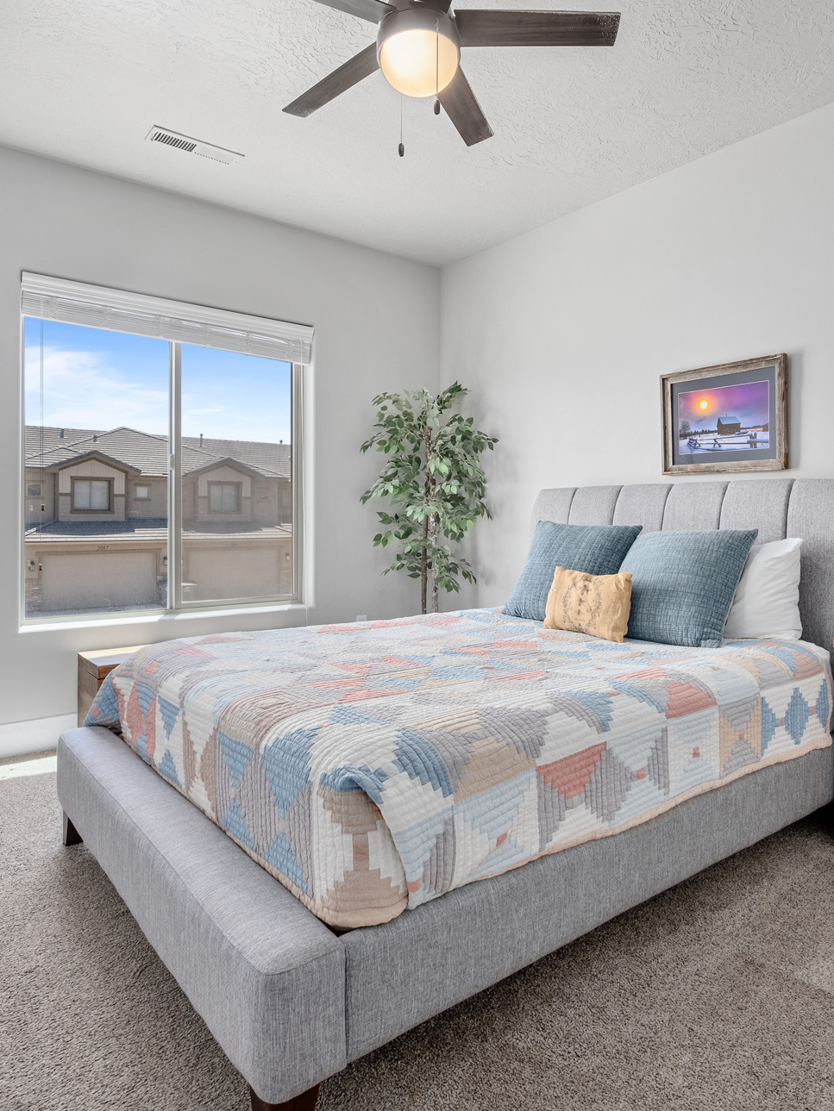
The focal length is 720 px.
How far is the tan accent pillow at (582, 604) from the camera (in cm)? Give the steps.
Edges: (548, 595), (630, 609)
True size ≈ 32.9 cm
Apparent size = √((630 - 548)² + (609 - 595)²) = 83 px
Depth = focal length × true size / apparent size = 720 × 32.9 / 83 = 285.4 cm
